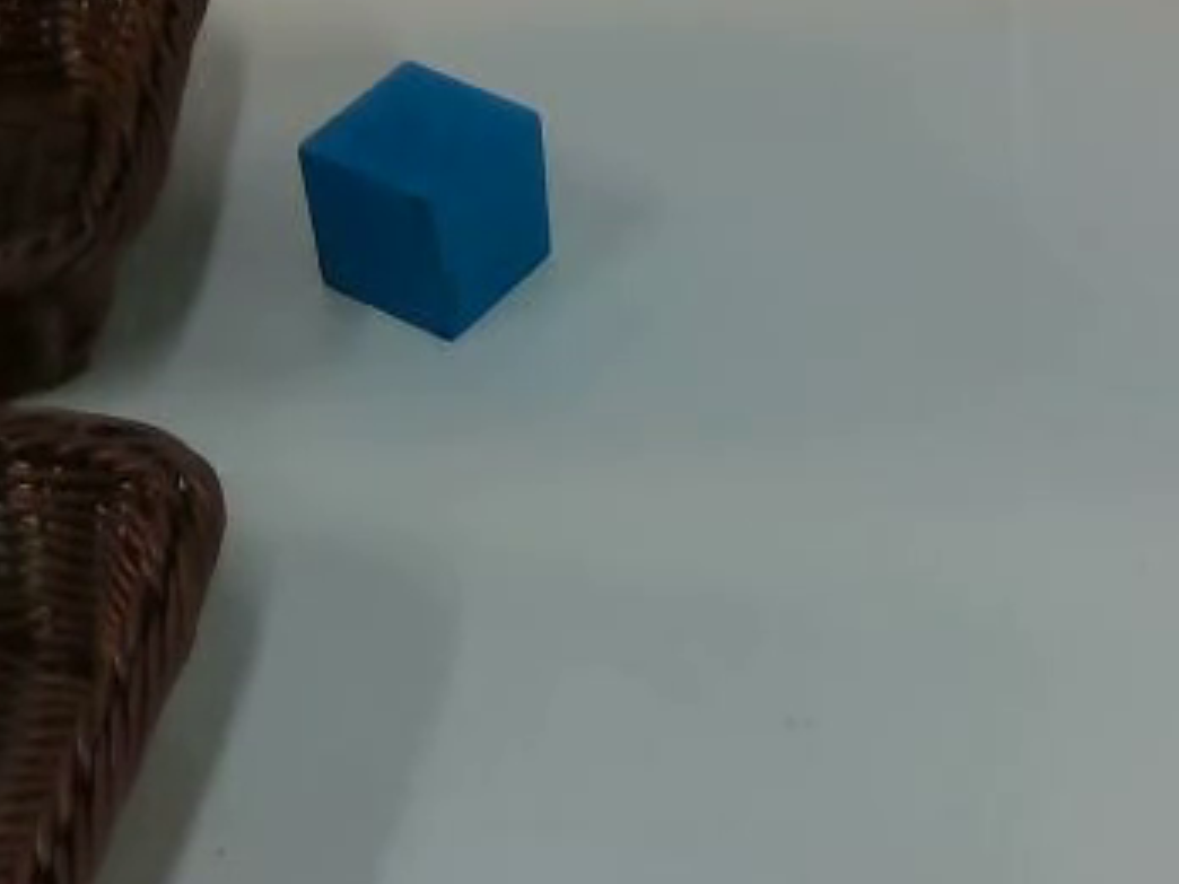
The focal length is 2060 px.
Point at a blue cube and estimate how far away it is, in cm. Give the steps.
Position in the image: (428, 174)
Opposite edges: (306, 143), (548, 250)
Size in pixels = sqrt((548 - 306)^2 + (250 - 143)^2) = 265 px
Physical size ≈ 7.6 cm
Depth = focal length * physical size / size in pixels = 2060 * 7.6 / 265 = 59.1 cm
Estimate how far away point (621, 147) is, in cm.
64.1
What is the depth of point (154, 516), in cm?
45.8
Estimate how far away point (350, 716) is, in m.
0.50
